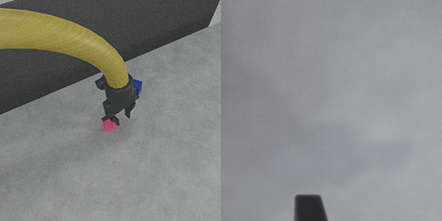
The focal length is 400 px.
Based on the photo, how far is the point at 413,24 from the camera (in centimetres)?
13.0

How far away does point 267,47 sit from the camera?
0.410 feet

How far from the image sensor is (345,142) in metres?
0.149

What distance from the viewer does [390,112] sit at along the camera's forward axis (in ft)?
0.476

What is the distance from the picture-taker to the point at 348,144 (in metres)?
0.149

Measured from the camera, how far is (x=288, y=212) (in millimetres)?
161
